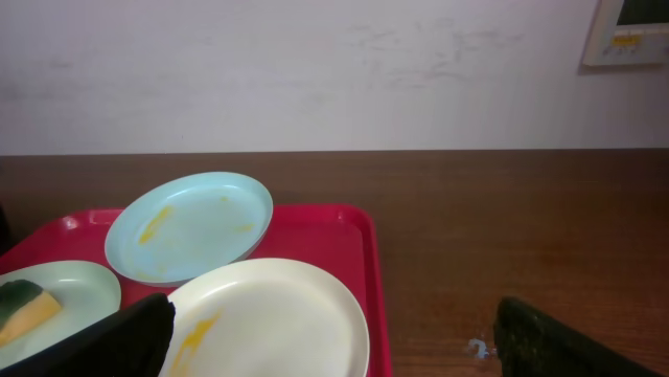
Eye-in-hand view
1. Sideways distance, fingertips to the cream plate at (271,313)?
left by 5.4 cm
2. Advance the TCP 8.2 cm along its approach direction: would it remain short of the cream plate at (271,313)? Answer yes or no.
yes
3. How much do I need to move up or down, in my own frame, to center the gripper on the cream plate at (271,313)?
down by 15.5 cm
